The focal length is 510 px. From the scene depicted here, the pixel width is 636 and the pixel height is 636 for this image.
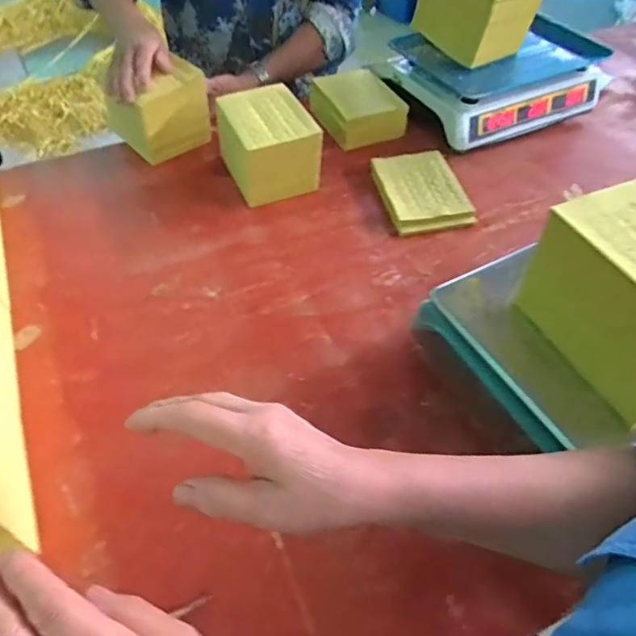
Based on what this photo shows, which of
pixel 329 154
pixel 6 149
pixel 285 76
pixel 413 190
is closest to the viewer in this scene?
pixel 413 190

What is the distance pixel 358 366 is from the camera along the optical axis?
608mm

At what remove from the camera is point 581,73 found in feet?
2.96

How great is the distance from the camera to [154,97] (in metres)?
0.78

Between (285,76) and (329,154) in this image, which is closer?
(329,154)

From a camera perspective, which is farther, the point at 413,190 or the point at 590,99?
the point at 590,99

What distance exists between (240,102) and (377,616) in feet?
2.23

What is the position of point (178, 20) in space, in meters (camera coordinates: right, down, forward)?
(-0.279, -0.597, 1.018)

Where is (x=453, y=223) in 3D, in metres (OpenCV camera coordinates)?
(0.199, -0.138, 0.755)

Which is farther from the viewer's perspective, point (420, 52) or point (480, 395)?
point (420, 52)

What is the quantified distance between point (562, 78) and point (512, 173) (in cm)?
21.2

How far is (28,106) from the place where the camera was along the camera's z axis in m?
2.38

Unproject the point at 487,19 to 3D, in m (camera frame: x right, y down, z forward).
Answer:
(0.292, -0.516, 0.885)

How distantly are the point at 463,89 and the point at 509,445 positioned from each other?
1.884 feet

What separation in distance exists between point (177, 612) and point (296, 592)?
10.4 cm

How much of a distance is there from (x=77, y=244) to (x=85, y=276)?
66 millimetres

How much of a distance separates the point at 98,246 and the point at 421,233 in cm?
46.9

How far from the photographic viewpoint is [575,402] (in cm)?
47.9

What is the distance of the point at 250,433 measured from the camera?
0.30 metres

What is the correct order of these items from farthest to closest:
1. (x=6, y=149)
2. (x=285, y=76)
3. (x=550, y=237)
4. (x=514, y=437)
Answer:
(x=6, y=149)
(x=285, y=76)
(x=514, y=437)
(x=550, y=237)

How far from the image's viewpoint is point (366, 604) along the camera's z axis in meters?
0.46

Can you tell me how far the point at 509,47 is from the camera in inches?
39.96

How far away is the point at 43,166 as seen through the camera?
83.2 cm
